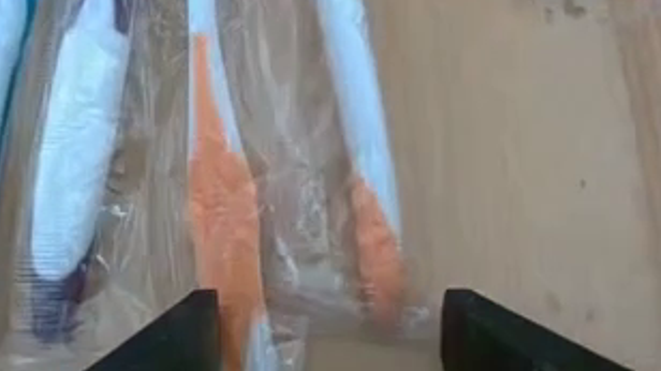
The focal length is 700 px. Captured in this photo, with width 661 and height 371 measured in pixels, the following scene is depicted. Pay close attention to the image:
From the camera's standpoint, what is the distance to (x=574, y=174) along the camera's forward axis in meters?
0.120

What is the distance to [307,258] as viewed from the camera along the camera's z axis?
0.394 feet

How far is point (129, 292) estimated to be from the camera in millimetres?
122

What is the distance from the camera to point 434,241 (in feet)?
0.390

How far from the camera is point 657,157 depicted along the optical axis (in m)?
0.120

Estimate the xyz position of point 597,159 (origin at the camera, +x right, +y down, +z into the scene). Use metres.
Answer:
(0.044, -0.004, 0.121)

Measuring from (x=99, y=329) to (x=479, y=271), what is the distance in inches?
2.61

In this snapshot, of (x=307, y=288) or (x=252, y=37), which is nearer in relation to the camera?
(x=307, y=288)

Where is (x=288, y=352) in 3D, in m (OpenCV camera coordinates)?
(-0.007, 0.028, 0.114)

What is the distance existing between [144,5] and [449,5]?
6.3cm

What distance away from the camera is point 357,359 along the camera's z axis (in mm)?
113

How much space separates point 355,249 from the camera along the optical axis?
4.72 inches

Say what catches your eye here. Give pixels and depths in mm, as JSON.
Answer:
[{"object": "orange-and-white toothbrush", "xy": [213, 185], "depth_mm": 125}]

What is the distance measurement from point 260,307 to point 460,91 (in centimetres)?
5.3

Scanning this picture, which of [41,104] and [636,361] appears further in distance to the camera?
[41,104]

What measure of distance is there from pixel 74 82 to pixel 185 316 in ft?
0.212

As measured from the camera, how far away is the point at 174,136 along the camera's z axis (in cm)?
13.2
